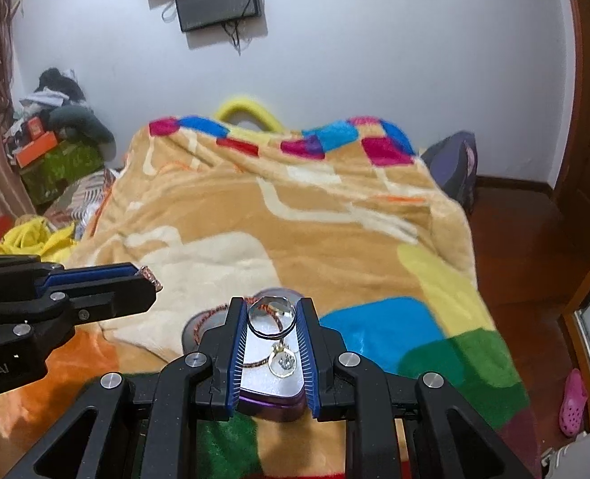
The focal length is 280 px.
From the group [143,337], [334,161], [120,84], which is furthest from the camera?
[120,84]

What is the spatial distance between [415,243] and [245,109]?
1.228 metres

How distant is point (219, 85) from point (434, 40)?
1.133 metres

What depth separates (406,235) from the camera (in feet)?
1.150

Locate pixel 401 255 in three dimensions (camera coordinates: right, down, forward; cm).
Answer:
(11.4, 1.7, 28.2)

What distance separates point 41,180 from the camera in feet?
3.612

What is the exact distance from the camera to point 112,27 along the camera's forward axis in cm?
95.8

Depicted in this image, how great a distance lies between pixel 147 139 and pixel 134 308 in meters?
0.668

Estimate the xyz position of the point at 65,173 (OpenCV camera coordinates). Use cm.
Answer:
(-133.0, -39.7, 117.8)

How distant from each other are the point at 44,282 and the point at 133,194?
1.670 feet

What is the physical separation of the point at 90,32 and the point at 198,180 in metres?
1.661

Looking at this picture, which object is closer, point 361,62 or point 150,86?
point 361,62

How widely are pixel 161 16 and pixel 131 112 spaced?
0.621 metres

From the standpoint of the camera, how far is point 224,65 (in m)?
1.164

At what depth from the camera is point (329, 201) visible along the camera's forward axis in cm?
37.1

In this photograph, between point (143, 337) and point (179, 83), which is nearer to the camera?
point (143, 337)

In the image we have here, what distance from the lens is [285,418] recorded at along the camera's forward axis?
15.0 centimetres

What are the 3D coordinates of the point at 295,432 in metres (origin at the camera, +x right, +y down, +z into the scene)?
(0.003, 0.123, 0.146)

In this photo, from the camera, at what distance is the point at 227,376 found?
0.235ft

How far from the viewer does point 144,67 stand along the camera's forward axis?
1151mm

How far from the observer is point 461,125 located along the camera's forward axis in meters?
1.232

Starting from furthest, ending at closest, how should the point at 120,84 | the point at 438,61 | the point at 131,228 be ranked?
the point at 120,84 → the point at 438,61 → the point at 131,228

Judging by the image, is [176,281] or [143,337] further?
[176,281]
